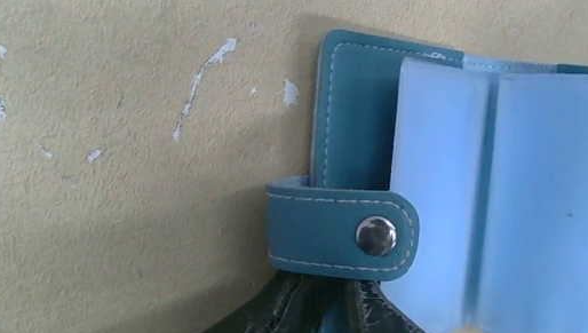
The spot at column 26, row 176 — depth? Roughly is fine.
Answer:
around 0.12 metres
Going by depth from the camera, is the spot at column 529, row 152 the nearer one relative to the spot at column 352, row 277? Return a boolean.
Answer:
false
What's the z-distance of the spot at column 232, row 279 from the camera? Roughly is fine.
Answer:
around 0.14 metres
